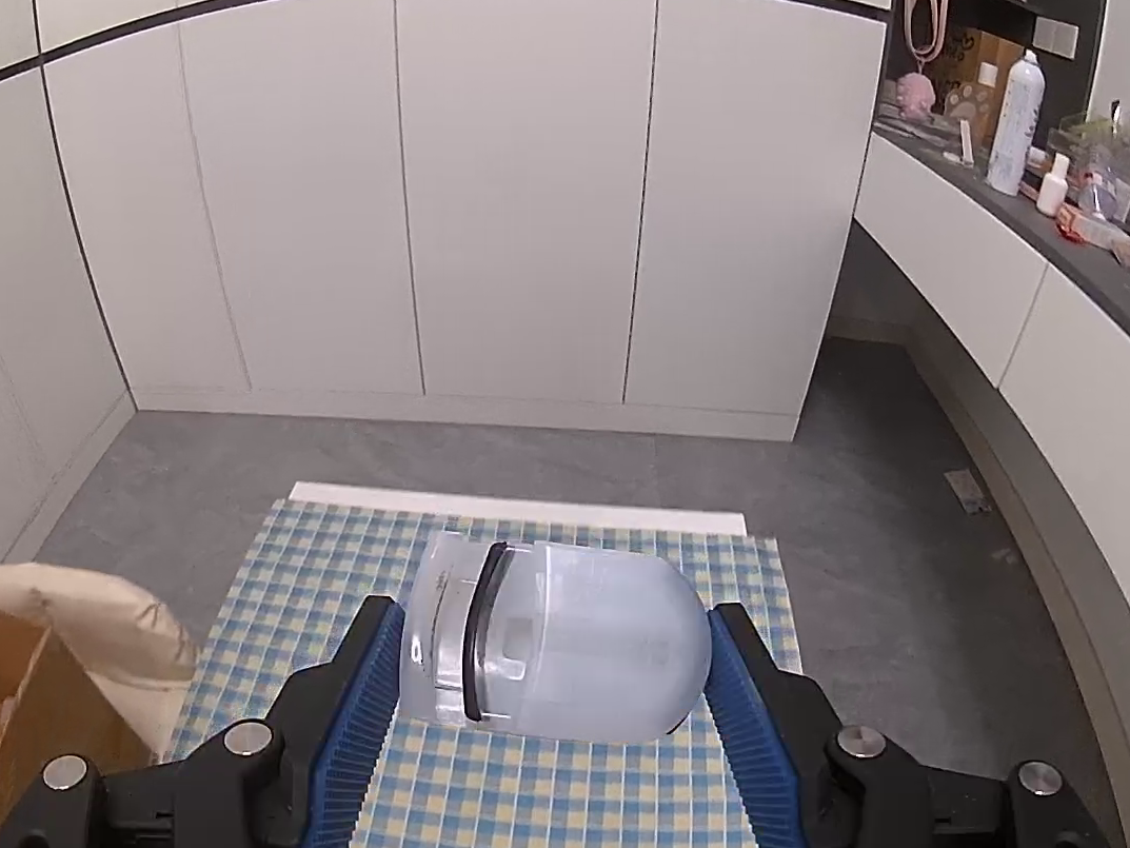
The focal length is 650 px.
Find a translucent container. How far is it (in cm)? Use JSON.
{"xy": [556, 642], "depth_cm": 10.7}
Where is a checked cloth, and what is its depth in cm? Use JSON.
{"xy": [546, 826], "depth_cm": 46.3}
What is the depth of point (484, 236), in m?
1.243
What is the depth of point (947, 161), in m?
0.811
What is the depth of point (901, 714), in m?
0.972
